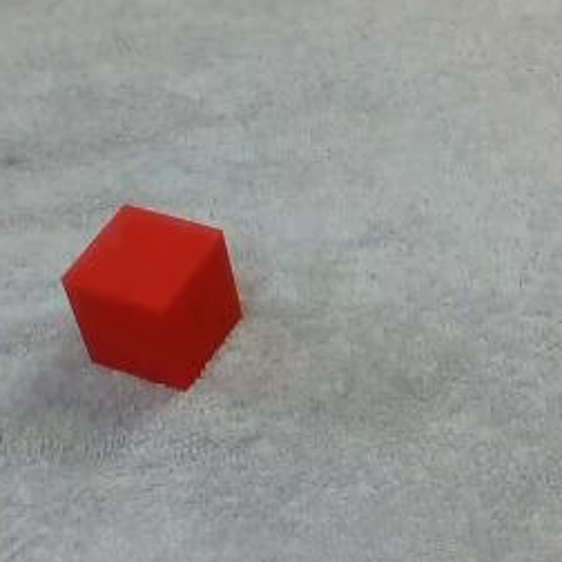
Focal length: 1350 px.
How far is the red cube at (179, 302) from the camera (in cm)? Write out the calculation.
True span ≈ 5.9 cm
Edges: (73, 267), (238, 322)
Apparent span = √((238 − 73)² + (322 − 267)²) = 174 px
Depth = focal length × true span / apparent span = 1350 × 5.9 / 174 = 45.8 cm
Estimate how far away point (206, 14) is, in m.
0.59
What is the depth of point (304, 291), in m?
0.47
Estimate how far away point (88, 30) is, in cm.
59.2
